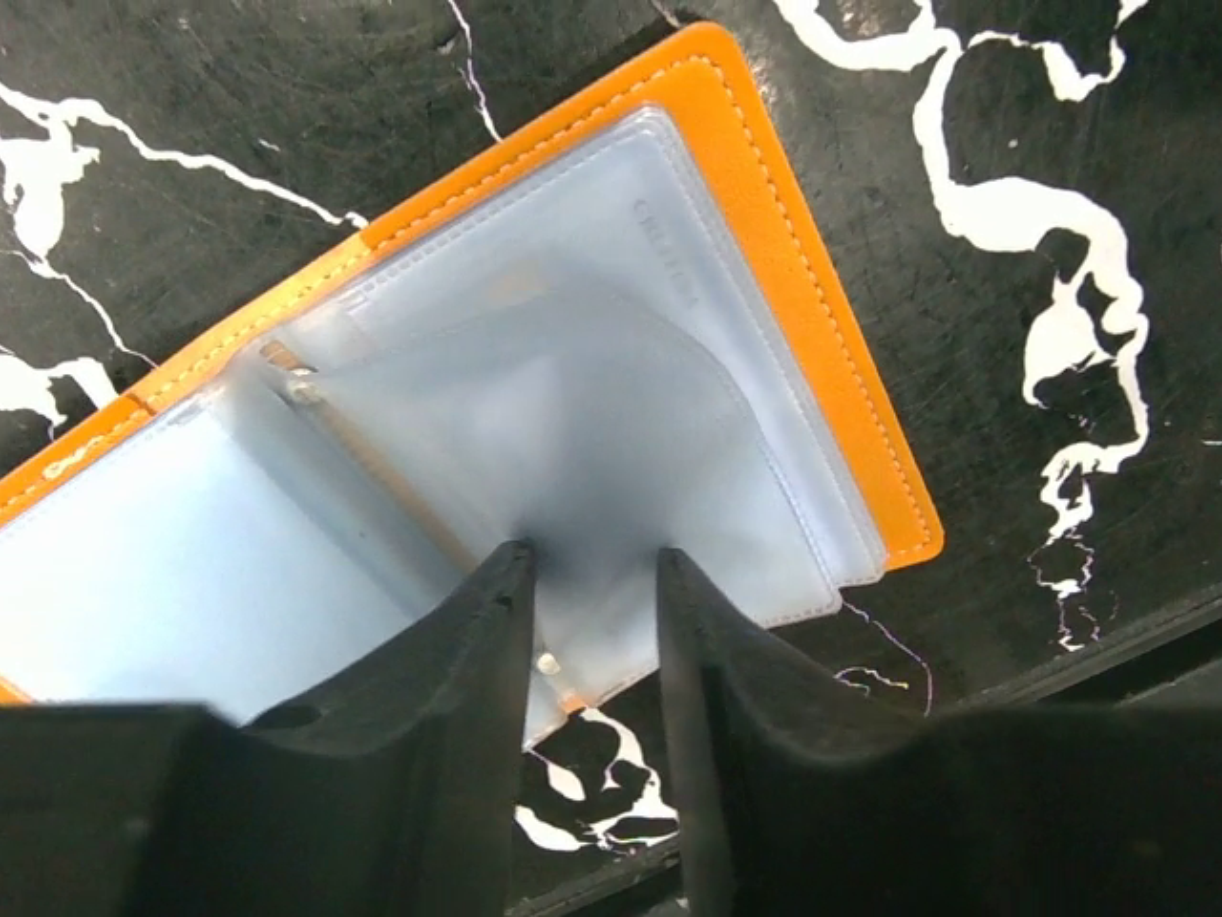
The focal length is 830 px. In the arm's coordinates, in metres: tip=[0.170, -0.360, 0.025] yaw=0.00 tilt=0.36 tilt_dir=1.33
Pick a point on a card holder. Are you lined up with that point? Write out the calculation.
Card holder: pixel (560, 367)
Spot straight below the gripper: (590, 564)
Offset right in the image ≈ -0.005 m
Offset up in the image ≈ 0.039 m
Image right, in the arm's axes = (cos(yaw), sin(yaw)) = (cos(0.00), sin(0.00)) = (1.000, 0.000)
Image up, in the arm's axes = (-sin(yaw), cos(yaw)) = (0.000, 1.000)
Move = offset right × image right + offset up × image up = -0.005 × (1.000, 0.000) + 0.039 × (0.000, 1.000) = (-0.005, 0.039) m
New position = tip + move = (0.170, -0.360) + (-0.005, 0.039) = (0.165, -0.321) m
Length of the move = √((-0.005)² + 0.039²) = 0.039 m
Lined up (within 0.02 m)? 0.039 ≥ 0.02, so no
